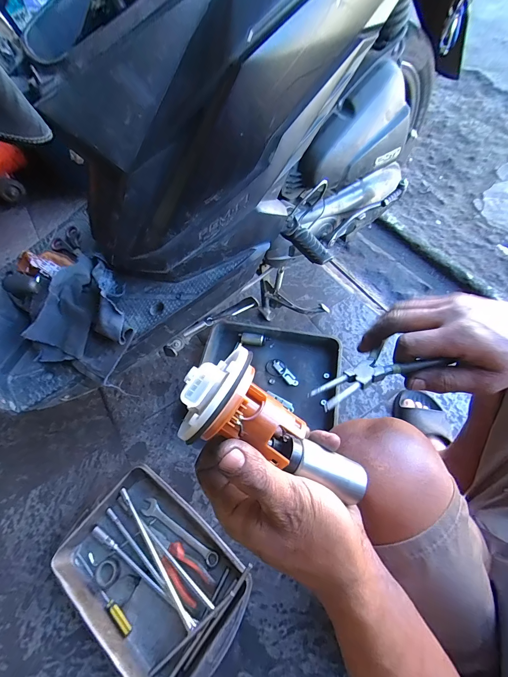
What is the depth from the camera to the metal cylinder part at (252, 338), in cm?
84.2
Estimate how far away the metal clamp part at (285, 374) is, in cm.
80.1
